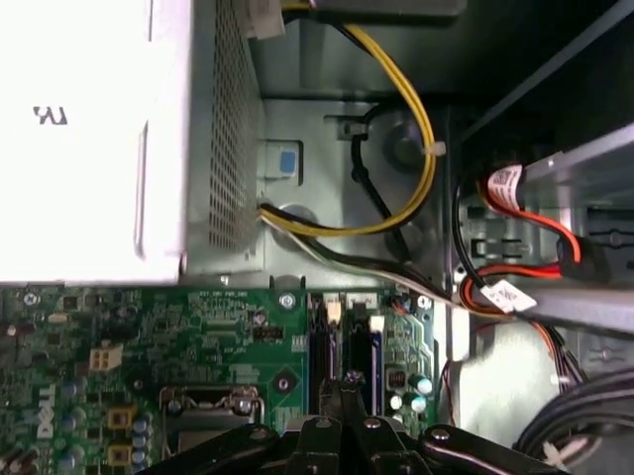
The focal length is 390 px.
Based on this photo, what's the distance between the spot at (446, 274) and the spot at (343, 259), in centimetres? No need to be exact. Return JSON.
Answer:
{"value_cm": 6}
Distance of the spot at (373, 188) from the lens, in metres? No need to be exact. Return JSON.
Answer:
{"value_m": 0.22}
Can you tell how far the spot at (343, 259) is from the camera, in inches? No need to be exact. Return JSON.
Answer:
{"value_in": 8}
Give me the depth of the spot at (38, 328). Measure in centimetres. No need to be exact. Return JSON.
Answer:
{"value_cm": 20}
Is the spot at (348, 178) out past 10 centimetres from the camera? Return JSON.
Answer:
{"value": true}
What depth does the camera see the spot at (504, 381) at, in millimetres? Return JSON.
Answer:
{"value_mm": 225}
